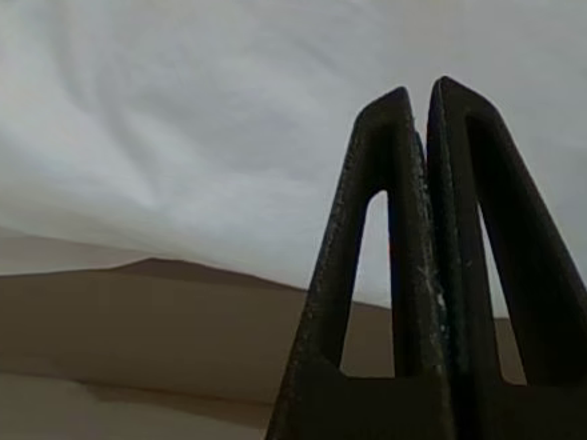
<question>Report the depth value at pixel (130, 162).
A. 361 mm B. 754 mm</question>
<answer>A. 361 mm</answer>
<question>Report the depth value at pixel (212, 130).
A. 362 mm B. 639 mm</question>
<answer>A. 362 mm</answer>
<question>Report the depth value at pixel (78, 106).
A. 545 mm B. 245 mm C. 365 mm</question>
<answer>C. 365 mm</answer>
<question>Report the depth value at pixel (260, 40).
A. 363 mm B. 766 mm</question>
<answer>A. 363 mm</answer>
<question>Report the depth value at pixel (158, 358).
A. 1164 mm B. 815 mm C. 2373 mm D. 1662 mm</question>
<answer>B. 815 mm</answer>
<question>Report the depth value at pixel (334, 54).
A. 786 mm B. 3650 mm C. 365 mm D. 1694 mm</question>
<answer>C. 365 mm</answer>
